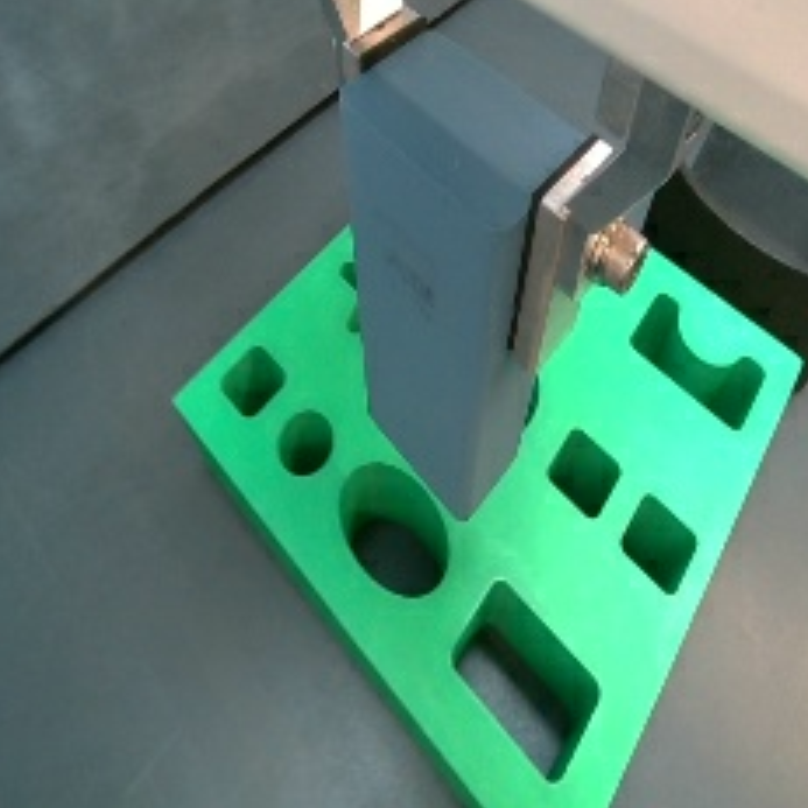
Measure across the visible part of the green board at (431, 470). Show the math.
True size: about 24.3 cm
Edges: (204, 371), (704, 590)
Apparent size = sqrt((704 - 204)^2 + (590 - 371)^2) = 546 px
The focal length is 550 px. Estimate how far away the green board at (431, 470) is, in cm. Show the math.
Distance = focal length * true size / apparent size = 550 * 24.3 / 546 = 24.5 cm
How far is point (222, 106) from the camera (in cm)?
39.6
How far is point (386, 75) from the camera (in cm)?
12.7
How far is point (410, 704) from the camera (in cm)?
21.0
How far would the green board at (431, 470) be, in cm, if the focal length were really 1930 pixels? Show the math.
Distance = focal length * true size / apparent size = 1930 * 24.3 / 546 = 85.9 cm
